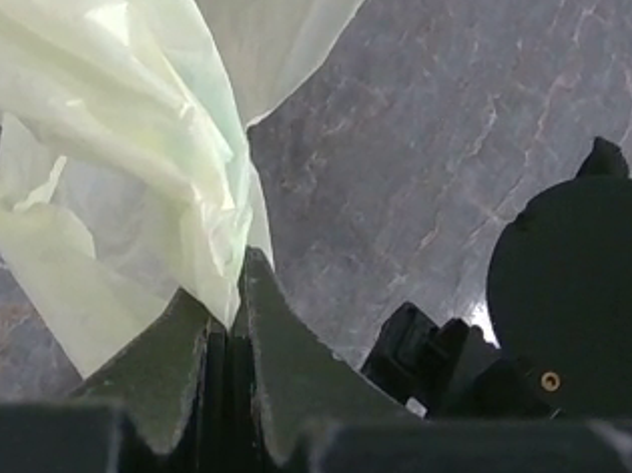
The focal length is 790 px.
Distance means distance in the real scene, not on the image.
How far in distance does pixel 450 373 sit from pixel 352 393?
22.4 cm

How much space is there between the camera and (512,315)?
19.6 centimetres

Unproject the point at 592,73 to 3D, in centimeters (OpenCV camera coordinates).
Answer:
(18.6, -11.1, 54.1)

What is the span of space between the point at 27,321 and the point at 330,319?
158 mm

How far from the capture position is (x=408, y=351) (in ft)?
1.033

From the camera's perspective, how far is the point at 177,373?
0.090 m

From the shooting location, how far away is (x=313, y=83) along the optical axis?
411mm

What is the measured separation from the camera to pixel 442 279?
463 millimetres

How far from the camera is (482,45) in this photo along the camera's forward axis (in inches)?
18.96

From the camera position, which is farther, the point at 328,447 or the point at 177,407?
the point at 177,407

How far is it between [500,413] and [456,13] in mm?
270

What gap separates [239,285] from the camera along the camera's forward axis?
0.414 ft

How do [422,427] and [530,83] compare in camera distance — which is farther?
[530,83]

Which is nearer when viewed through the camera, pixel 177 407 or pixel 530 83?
pixel 177 407

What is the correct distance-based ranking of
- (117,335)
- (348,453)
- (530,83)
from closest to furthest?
(348,453), (117,335), (530,83)

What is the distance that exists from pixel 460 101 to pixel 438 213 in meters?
0.069

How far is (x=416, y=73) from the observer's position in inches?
17.80

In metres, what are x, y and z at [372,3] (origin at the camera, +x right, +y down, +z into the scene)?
(0.031, -0.130, 0.434)

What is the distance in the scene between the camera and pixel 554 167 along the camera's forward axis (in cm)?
51.7

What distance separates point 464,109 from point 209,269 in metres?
0.377

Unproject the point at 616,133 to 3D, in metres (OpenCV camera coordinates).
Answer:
(0.204, -0.071, 0.553)

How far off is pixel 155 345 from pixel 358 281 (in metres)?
0.332

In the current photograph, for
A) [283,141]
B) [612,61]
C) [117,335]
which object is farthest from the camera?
[612,61]
